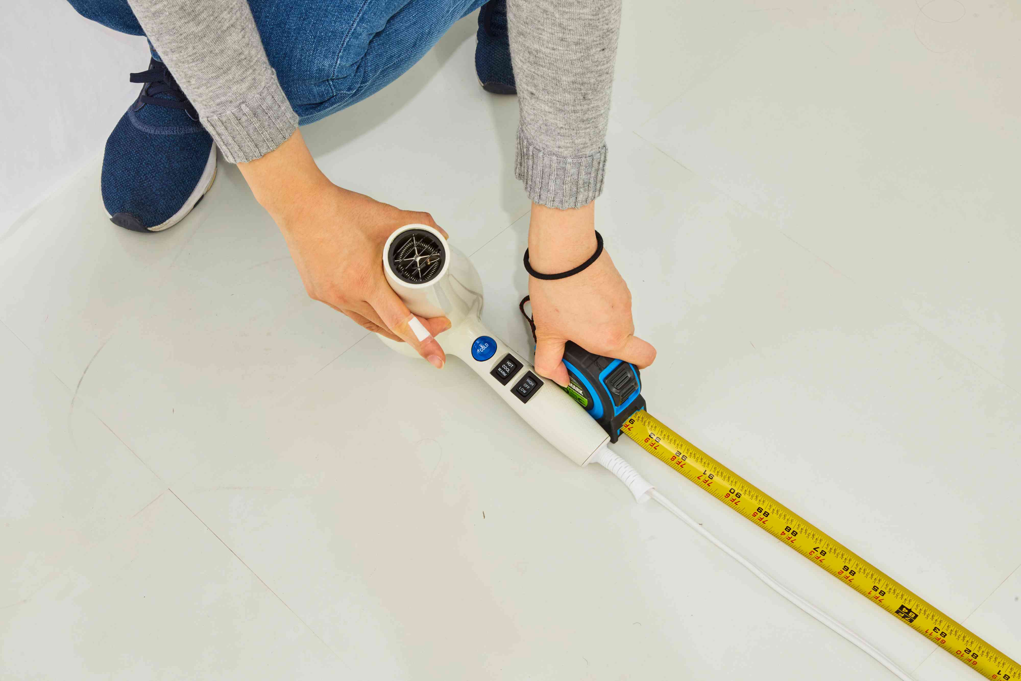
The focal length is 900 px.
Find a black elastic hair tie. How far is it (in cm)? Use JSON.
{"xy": [569, 271], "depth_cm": 62.0}
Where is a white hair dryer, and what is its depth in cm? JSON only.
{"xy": [475, 343], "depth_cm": 69.8}
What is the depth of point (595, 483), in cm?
71.2
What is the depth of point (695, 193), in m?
0.824
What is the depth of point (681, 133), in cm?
85.8
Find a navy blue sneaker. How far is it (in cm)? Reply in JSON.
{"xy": [157, 157], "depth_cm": 83.0}
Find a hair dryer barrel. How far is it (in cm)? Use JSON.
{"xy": [418, 267], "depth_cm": 61.5}
